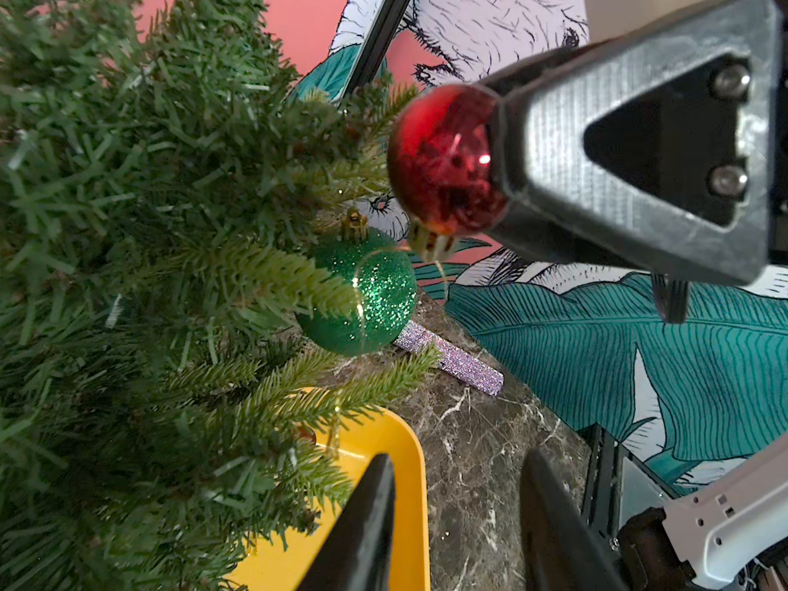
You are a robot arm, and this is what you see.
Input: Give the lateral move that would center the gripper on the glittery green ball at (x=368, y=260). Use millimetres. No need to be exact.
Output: left by 38
